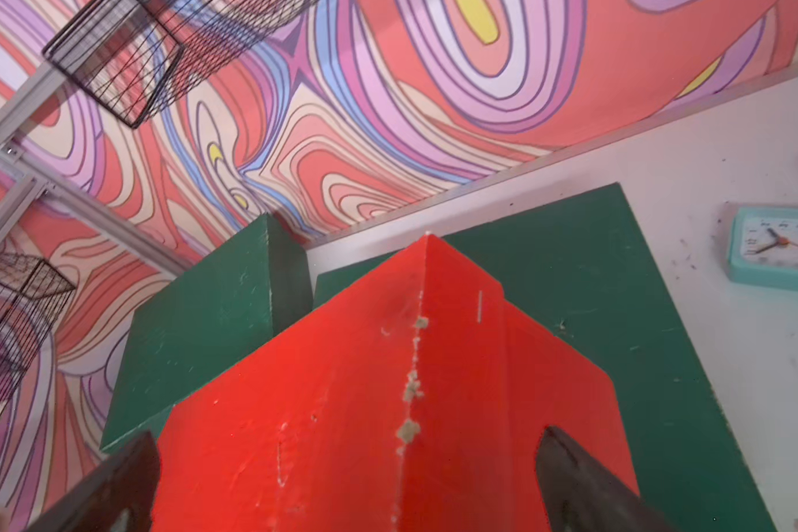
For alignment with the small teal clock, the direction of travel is right.
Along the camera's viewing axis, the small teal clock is 33.4 cm out.
